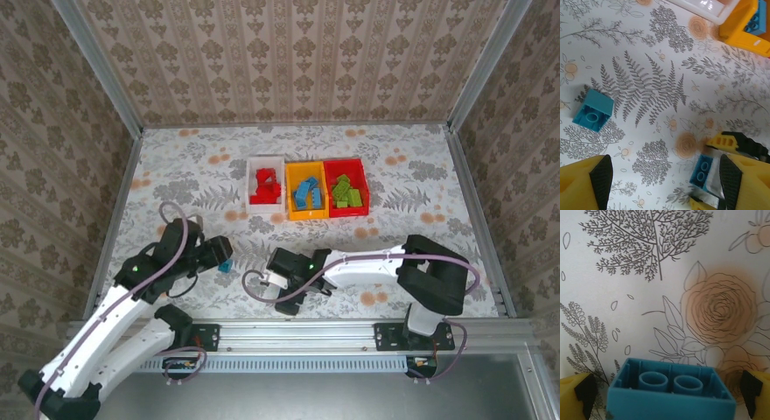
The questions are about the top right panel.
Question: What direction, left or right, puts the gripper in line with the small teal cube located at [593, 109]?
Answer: left

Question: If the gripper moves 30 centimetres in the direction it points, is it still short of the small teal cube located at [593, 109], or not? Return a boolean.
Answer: false

